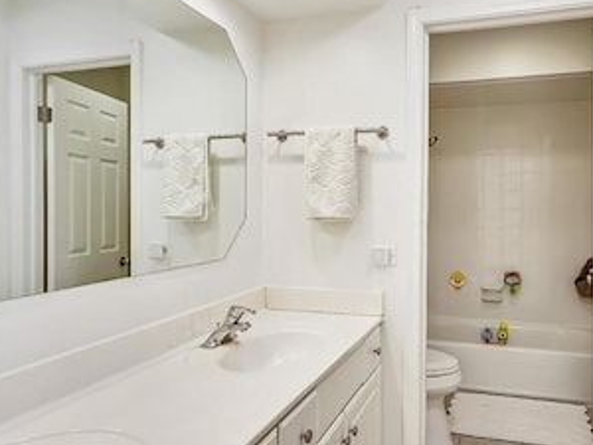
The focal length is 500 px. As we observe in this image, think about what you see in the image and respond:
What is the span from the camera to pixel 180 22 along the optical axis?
1665 mm

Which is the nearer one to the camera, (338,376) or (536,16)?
(338,376)

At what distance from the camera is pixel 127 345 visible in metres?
1.36

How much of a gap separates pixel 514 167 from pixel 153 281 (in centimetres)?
293

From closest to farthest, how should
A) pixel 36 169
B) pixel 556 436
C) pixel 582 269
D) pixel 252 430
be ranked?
pixel 252 430
pixel 36 169
pixel 556 436
pixel 582 269

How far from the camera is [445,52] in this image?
280 centimetres

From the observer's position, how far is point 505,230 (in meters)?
3.57

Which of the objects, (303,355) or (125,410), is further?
(303,355)

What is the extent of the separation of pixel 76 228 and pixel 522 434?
8.49 feet

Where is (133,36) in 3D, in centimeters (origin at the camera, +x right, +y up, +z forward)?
(-44, 51, 148)

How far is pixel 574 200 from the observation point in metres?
3.38

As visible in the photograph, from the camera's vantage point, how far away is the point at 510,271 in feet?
11.6

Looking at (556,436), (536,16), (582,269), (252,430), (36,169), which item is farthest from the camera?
(582,269)

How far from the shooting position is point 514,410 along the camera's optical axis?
2980 mm

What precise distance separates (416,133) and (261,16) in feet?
2.68

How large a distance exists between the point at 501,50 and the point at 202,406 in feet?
8.07

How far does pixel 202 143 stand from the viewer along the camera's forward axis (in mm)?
1775

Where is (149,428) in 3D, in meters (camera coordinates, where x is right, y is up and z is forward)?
(-0.28, -0.40, 0.96)

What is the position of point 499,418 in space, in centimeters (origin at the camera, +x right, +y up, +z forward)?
(125, -121, 288)

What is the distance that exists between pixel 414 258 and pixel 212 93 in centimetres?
96

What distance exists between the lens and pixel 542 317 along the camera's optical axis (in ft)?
11.2

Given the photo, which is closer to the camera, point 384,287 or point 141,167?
point 141,167

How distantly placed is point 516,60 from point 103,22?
2126 millimetres
